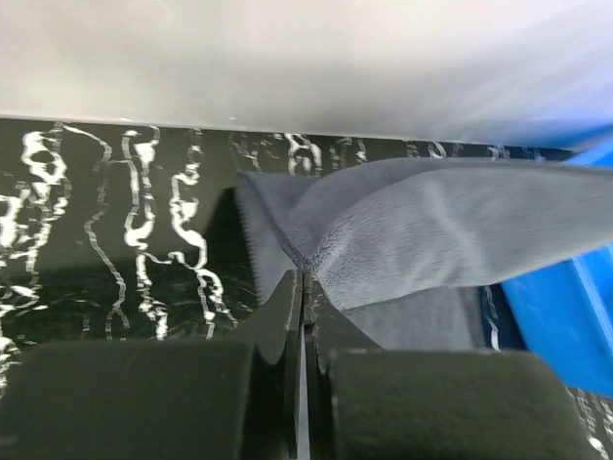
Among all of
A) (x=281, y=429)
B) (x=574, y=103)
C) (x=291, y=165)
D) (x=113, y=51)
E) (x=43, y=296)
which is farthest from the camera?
(x=574, y=103)

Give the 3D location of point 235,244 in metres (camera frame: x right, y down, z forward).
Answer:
(-0.066, 0.014, 0.358)

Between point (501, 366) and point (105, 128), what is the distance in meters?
0.362

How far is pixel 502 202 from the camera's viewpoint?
245 mm

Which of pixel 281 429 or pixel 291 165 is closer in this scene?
pixel 281 429

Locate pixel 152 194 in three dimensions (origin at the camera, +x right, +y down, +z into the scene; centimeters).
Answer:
(-13.4, -3.1, 33.2)

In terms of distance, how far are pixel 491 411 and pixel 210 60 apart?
0.940ft

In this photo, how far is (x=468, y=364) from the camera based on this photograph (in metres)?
0.033

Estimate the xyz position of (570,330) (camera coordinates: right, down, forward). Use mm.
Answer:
(315, 120, 446)

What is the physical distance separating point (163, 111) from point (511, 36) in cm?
29.4

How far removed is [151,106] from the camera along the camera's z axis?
319mm

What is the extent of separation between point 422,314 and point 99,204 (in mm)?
357

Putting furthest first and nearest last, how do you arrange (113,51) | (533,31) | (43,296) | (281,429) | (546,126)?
(546,126) → (533,31) → (43,296) → (113,51) → (281,429)

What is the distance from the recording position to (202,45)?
0.828 feet

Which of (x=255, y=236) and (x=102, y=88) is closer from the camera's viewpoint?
(x=102, y=88)

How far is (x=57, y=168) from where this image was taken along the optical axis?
0.301 meters

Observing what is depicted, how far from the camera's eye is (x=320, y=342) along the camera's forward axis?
0.262 ft

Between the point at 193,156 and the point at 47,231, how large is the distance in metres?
0.134

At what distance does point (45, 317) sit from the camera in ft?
0.907

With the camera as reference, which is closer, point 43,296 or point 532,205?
point 532,205

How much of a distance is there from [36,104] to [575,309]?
0.560 meters

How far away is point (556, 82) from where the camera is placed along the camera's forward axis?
1.328 ft

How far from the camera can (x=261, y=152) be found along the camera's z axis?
392 mm
